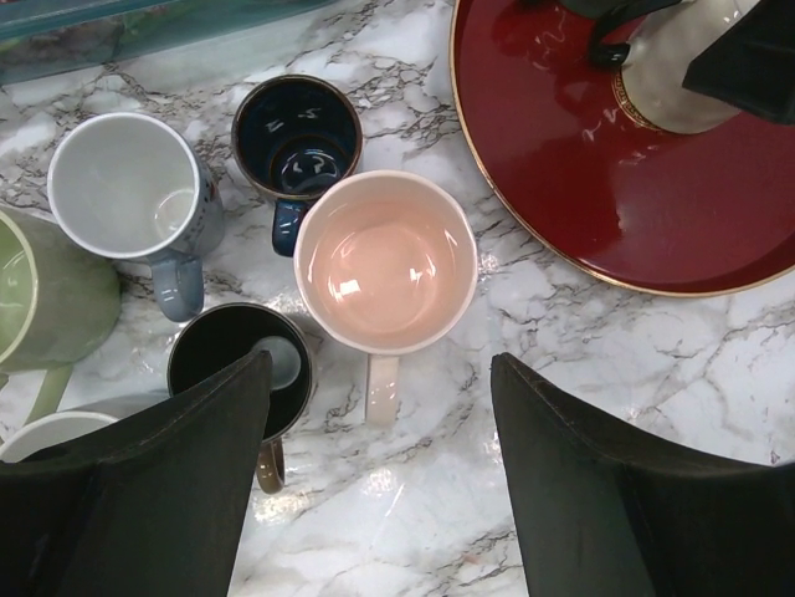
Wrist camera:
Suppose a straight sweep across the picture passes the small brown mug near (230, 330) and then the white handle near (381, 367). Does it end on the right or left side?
Right
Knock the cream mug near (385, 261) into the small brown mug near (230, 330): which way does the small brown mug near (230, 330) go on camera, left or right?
Left
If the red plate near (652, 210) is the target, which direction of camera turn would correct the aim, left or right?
Right
